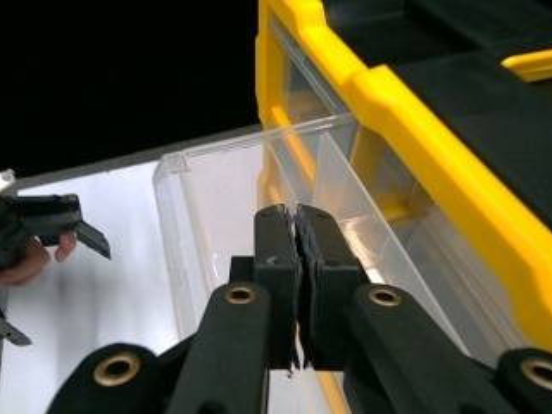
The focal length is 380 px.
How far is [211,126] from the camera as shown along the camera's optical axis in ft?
4.061

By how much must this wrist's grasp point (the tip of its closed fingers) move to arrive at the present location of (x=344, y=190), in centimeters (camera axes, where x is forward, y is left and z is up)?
(5.3, -2.8, 1.4)

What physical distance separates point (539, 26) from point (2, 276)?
451mm

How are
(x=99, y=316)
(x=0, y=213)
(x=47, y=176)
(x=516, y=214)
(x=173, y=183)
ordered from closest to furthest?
1. (x=516, y=214)
2. (x=173, y=183)
3. (x=0, y=213)
4. (x=99, y=316)
5. (x=47, y=176)

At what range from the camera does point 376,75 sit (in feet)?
0.524

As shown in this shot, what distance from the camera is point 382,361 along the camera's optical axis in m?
0.057

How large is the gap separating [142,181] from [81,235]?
21.6 centimetres

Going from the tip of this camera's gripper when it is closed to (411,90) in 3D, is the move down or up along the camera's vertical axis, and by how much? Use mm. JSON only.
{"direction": "up", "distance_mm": 54}

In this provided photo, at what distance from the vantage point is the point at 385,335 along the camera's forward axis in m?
0.059

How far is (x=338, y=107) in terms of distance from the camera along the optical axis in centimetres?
18.3

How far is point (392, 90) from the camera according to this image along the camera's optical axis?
0.500 ft

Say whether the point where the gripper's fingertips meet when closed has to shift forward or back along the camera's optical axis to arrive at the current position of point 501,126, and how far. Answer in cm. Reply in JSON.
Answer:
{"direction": "forward", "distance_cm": 2.7}

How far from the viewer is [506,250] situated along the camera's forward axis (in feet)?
0.369

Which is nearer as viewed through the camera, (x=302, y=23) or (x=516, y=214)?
(x=516, y=214)

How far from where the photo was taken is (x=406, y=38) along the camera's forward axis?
0.641 feet

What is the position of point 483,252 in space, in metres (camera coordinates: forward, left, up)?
(0.121, -0.065, -0.014)

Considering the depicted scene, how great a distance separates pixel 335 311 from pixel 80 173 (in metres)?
1.349

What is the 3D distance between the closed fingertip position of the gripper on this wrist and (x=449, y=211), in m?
0.061

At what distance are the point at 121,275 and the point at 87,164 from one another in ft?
2.957

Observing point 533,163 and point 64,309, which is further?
point 64,309

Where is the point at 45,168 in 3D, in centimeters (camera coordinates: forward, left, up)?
(117.0, 74.9, 12.7)

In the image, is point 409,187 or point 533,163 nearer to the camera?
point 533,163

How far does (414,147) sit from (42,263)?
14.92 inches

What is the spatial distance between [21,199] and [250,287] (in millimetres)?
345

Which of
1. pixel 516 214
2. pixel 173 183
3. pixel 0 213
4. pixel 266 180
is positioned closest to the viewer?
pixel 516 214

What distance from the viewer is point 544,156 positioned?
130 millimetres

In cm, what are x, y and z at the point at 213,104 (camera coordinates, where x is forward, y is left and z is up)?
(116.7, 19.9, 32.2)
